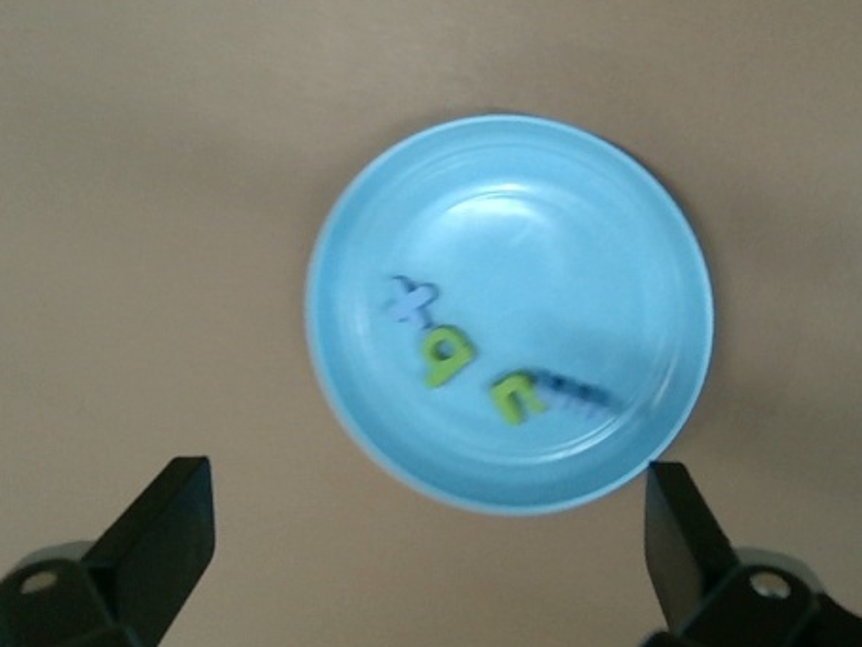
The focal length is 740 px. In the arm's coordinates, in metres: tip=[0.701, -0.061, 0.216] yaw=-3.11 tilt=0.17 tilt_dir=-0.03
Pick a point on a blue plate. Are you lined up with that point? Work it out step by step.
Blue plate: at (509, 310)
Going straight down, the gripper lands at: (526, 311)
Gap right in the picture ≈ -0.009 m
Gap up in the picture ≈ 0.001 m
Picture right, in the arm's axes = (cos(yaw), sin(yaw)) = (cos(-3.11), sin(-3.11)) = (-1.000, -0.032)
Picture up, in the arm's axes = (-sin(yaw), cos(yaw)) = (0.032, -1.000)
Move = gap right · picture right + gap up · picture up = -0.009 · (-1.000, -0.032) + 0.001 · (0.032, -1.000) = (0.009, -0.001) m
Target = tip + move = (0.701, -0.061) + (0.009, -0.001) = (0.710, -0.062) m
Distance to move = √(0.009² + (-0.001)²) = 0.009 m
Lined up (within 0.02 m)? 0.009 < 0.02, so yes
